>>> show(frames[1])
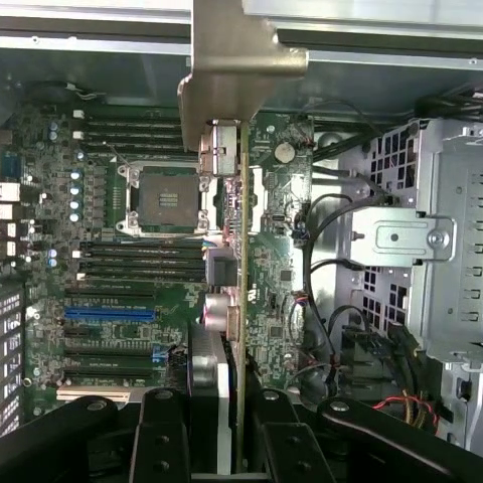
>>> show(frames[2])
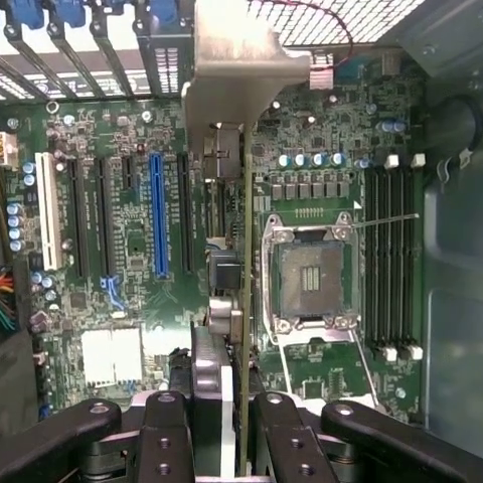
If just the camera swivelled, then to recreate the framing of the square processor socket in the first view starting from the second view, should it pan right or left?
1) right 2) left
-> 1) right
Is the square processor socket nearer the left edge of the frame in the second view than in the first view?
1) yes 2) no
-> 2) no
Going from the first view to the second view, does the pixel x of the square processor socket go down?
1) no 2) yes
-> 1) no
